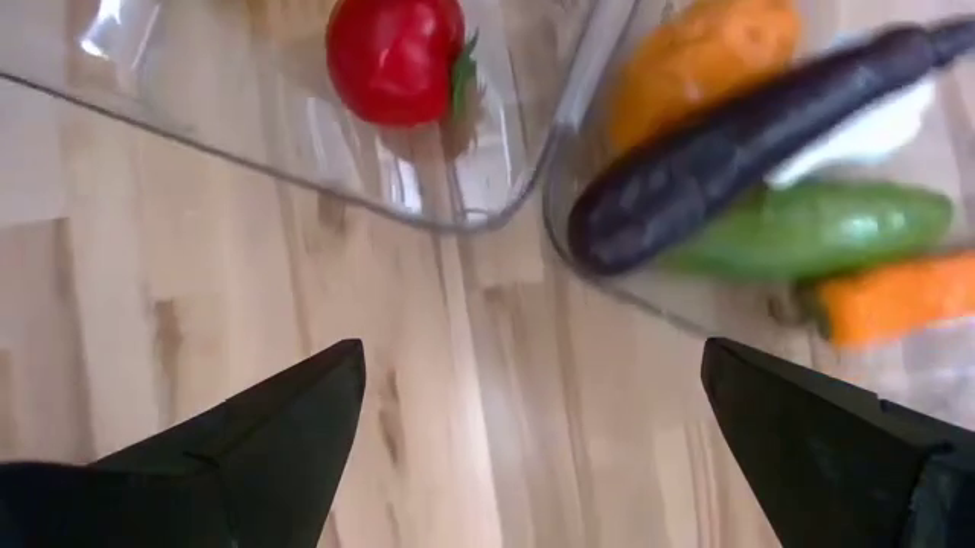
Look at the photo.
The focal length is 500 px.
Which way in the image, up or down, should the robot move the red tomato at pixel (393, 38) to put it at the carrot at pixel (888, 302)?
down
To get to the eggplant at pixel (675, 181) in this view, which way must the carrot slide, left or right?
left
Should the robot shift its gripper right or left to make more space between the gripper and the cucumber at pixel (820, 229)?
left
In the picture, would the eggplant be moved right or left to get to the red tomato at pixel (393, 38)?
left
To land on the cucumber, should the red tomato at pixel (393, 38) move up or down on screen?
down
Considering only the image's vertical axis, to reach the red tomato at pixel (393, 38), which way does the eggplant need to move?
up
